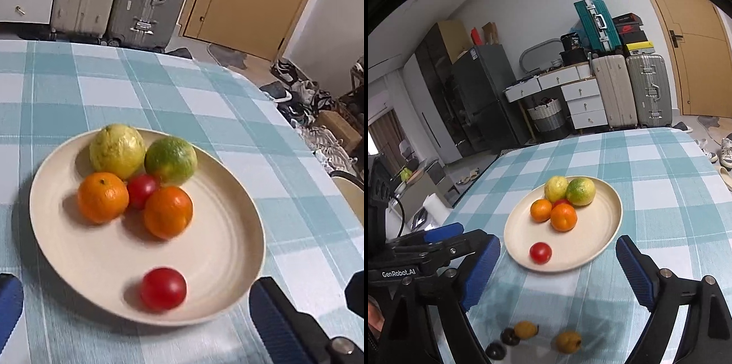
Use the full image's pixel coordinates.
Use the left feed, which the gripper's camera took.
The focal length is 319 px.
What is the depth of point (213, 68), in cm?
65.9
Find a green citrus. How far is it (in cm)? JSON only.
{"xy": [170, 161], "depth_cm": 31.8}
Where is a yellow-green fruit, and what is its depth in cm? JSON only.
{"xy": [117, 147], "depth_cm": 30.6}
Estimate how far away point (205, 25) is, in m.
2.342
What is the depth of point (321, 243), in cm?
37.0
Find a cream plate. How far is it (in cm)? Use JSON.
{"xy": [211, 259], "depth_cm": 30.2}
